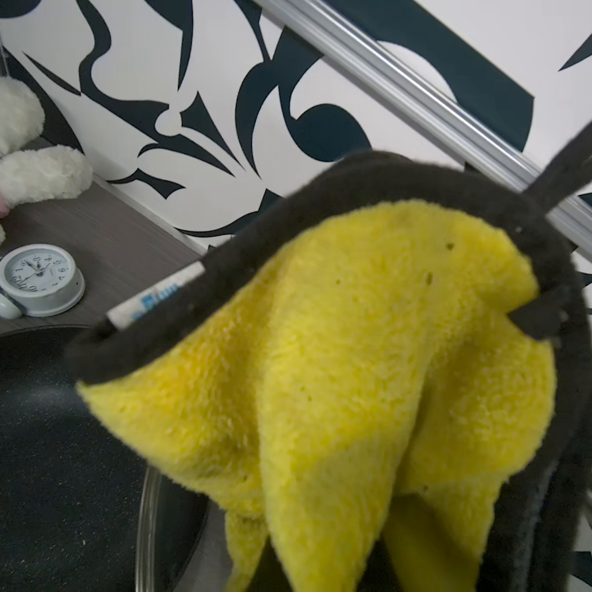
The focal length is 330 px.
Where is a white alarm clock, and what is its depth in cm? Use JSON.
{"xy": [38, 282], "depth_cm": 43.6}
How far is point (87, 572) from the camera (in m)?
0.342
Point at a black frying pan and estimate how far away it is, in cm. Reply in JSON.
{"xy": [12, 486], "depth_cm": 35.3}
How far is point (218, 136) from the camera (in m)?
0.493
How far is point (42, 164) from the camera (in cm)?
45.6
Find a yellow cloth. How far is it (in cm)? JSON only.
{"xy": [360, 385], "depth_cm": 6.8}
